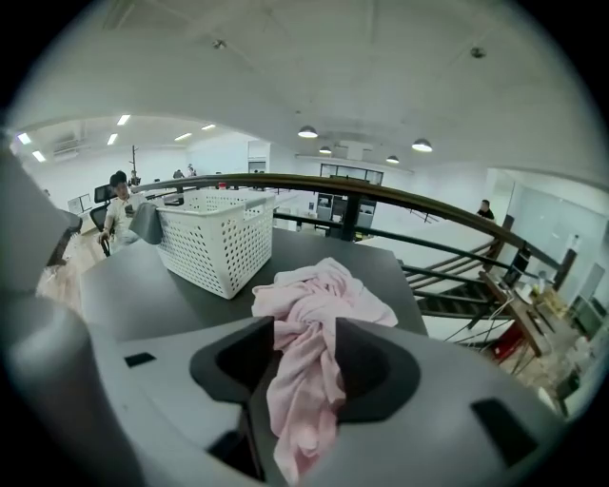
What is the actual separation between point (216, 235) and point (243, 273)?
0.460ft

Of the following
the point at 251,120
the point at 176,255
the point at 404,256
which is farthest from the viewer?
the point at 251,120

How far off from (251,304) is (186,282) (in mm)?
212

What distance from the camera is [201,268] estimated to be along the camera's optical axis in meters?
0.273

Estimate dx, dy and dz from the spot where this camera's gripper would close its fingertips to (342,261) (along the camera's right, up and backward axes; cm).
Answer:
(13.7, 0.2, -39.8)

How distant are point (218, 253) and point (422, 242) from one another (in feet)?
2.993

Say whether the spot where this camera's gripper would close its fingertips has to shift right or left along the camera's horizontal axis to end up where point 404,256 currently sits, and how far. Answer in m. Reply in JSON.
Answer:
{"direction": "right", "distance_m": 1.749}

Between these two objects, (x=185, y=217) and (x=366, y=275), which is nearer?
(x=185, y=217)

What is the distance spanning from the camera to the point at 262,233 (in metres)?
0.382

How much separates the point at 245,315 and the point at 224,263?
0.116 meters

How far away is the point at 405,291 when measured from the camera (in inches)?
14.68

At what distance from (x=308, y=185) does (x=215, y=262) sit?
0.583 metres

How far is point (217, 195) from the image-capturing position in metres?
0.454

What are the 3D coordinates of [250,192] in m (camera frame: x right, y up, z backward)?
(-0.172, 0.169, -0.418)

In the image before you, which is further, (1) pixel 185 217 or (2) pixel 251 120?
(2) pixel 251 120

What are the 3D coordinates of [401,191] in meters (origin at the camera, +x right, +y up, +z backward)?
(0.455, 0.264, -0.591)

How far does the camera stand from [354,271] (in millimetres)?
451

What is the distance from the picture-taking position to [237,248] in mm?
291

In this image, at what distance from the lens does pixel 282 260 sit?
1.570 feet

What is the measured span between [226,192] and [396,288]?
627 mm

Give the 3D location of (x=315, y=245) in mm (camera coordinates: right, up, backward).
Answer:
(40, 4, -593)

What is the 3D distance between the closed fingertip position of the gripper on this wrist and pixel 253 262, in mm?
296

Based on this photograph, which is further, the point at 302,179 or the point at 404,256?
the point at 404,256

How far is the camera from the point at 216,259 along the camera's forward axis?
0.794 feet

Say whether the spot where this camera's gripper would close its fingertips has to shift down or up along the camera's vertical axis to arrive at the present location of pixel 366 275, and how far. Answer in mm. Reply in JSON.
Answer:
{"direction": "down", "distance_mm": 39}

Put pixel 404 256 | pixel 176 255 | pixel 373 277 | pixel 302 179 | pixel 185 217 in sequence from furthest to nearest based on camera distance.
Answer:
1. pixel 404 256
2. pixel 302 179
3. pixel 373 277
4. pixel 176 255
5. pixel 185 217

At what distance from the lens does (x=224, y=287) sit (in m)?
0.281
